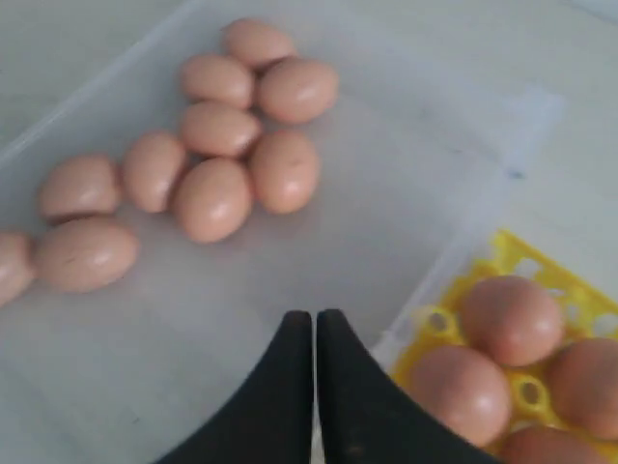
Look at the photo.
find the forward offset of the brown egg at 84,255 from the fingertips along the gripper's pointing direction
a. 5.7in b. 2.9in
a.
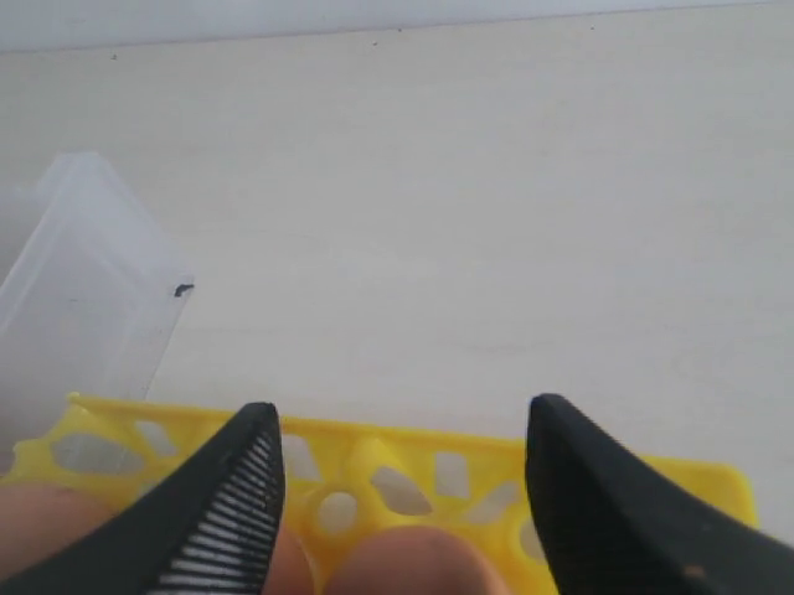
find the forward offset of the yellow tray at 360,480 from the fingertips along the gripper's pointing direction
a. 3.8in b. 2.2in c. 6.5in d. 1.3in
d.
